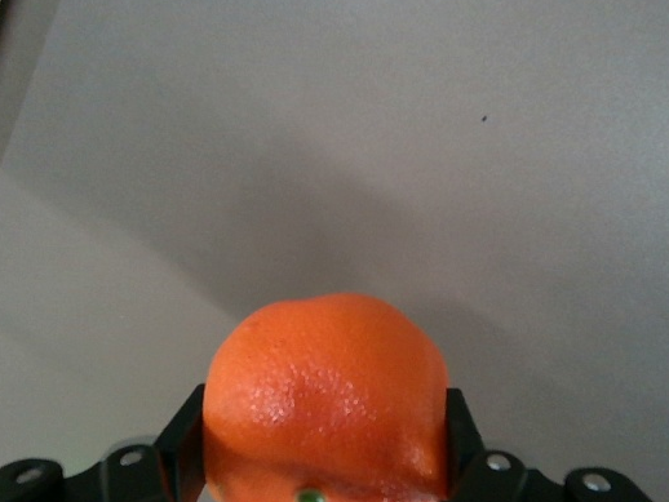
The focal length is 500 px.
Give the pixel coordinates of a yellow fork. This photo doesn't show any yellow fork.
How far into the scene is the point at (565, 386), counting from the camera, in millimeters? 217 millimeters
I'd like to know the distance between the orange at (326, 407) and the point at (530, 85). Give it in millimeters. 137 millimeters
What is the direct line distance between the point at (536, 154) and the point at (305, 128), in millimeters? 93 millimeters
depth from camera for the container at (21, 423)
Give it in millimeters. I can't tell, because I don't see any container.
